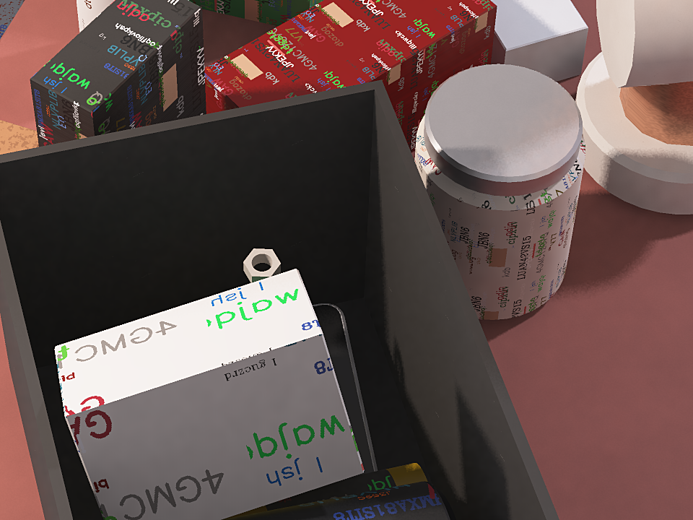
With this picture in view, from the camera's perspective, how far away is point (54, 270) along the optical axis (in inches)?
42.47

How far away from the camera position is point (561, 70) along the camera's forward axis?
1.272 meters

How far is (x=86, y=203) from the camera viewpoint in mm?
1046

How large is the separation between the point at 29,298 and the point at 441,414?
220 millimetres

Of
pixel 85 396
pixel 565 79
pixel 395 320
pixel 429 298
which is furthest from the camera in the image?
pixel 565 79

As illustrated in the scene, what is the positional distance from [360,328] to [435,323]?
0.147 meters

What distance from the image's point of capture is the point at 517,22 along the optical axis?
125.1cm

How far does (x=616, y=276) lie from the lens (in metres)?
1.189

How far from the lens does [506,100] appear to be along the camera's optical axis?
1.108 metres

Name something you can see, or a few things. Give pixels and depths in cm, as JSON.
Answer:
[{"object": "box", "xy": [208, 406], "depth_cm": 90.8}, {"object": "jar", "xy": [504, 182], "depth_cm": 107.6}]

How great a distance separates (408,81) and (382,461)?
0.219 meters

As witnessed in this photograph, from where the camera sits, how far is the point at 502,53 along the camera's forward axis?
1.243 m

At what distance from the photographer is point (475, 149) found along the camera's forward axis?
1086 mm

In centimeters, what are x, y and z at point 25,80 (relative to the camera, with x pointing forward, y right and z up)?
(126.9, -19.0, 10.6)

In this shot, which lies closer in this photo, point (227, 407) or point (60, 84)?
point (227, 407)

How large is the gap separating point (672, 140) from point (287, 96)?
221 millimetres

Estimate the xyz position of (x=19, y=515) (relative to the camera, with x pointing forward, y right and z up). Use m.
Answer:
(1.085, -0.166, -0.129)

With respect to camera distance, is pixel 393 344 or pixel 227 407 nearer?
pixel 227 407
